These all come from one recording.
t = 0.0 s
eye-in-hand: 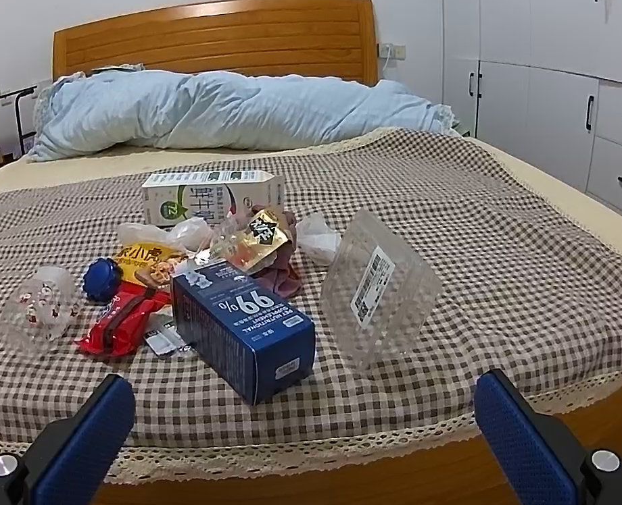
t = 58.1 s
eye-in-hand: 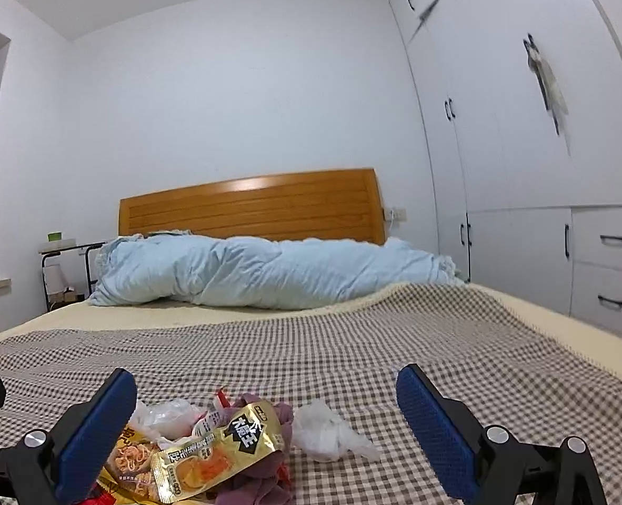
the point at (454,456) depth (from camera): 6.7 cm
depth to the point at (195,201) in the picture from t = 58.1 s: 199.7 cm
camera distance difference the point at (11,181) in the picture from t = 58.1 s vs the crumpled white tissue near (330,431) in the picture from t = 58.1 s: 107.4 cm
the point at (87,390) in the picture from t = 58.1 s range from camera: 42.6 cm
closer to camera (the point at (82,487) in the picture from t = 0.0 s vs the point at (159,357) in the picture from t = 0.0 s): the point at (82,487) in the picture from t = 0.0 s
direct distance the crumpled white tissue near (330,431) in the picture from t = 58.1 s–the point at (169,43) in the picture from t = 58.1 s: 273.9 cm
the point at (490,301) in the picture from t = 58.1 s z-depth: 67.7 cm
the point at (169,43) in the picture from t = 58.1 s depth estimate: 199.5 cm
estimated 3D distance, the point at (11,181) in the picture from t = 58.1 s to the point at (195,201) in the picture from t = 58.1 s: 130.5 cm
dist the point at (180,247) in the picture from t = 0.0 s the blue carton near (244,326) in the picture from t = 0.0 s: 21.7 cm
